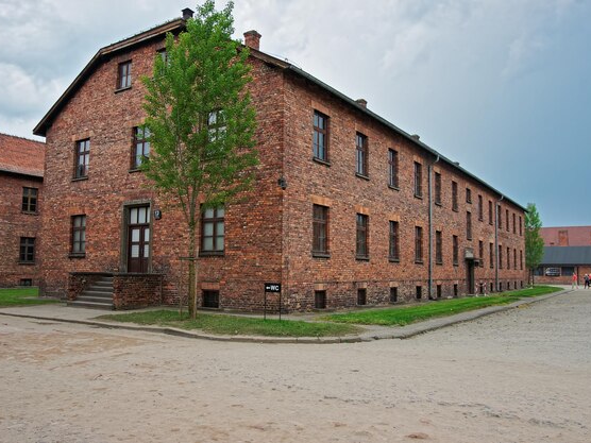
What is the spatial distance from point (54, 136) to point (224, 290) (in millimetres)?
11876

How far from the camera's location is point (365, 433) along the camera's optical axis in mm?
4753

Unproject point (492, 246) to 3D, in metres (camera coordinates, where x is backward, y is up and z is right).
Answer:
(-38.33, -1.86, 14.36)

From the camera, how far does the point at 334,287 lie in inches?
701

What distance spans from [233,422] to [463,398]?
2.81 m

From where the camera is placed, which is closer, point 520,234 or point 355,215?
point 355,215

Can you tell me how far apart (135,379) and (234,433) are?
2.81 meters

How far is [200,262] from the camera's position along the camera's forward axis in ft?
55.7

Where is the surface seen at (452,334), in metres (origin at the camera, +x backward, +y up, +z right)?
(-13.17, -2.82, 3.93)

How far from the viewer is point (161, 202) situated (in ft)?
59.9

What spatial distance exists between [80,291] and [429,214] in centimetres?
1645

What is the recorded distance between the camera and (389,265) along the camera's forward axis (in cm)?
2182

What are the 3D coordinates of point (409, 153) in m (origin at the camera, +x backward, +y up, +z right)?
(-24.54, 3.18, 5.33)

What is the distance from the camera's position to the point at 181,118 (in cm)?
1353

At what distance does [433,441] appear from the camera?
458 cm

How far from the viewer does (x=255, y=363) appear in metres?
8.31

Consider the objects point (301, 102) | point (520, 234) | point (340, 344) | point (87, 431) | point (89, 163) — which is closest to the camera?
point (87, 431)

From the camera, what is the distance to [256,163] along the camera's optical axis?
567 inches

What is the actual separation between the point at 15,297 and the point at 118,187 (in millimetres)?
6431

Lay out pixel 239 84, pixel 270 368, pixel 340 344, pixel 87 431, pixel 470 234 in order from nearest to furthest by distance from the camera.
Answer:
pixel 87 431, pixel 270 368, pixel 340 344, pixel 239 84, pixel 470 234

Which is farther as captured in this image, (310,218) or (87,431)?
(310,218)

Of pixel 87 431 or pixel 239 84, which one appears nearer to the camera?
pixel 87 431

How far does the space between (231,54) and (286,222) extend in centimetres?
500
